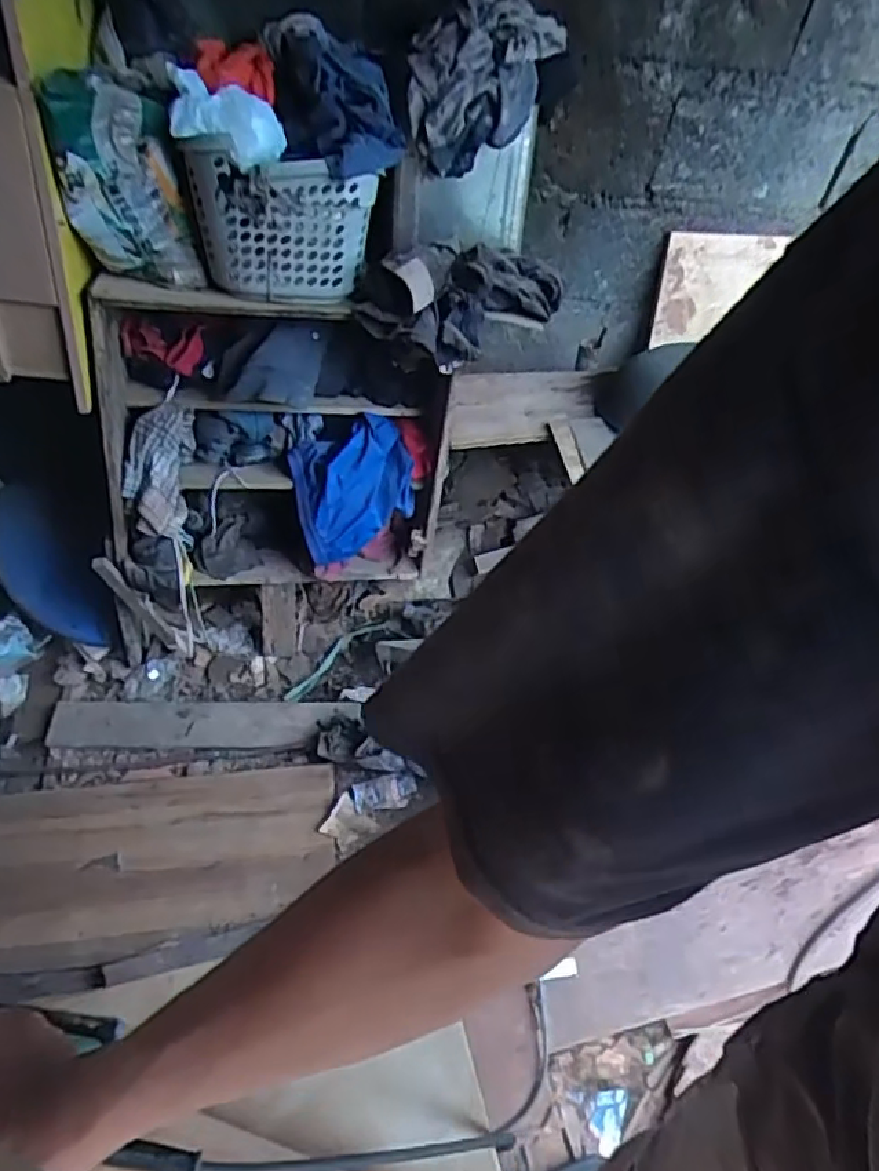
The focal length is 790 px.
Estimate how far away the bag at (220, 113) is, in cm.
117.2
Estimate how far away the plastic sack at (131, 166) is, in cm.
119.5
